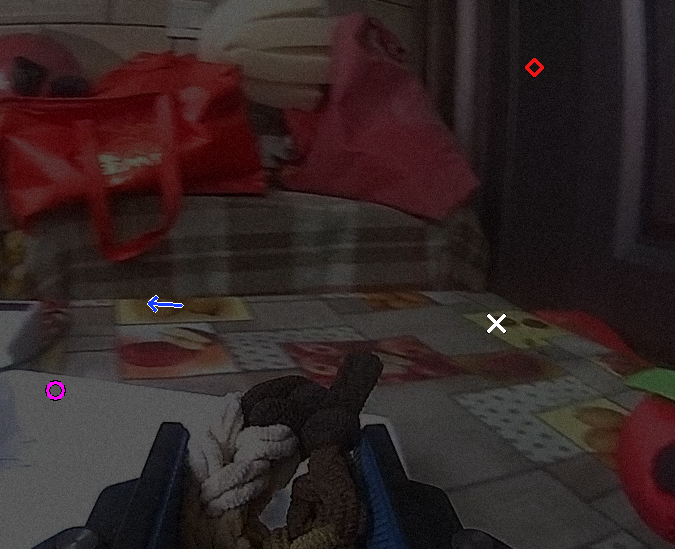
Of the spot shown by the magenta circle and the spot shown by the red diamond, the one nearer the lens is the spot shown by the magenta circle.
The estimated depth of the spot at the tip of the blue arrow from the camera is 65.8 cm.
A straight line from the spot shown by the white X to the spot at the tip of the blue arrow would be 44.0 cm long.
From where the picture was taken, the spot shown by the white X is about 68.7 cm away.
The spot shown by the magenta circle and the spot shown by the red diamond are 94.0 cm apart.
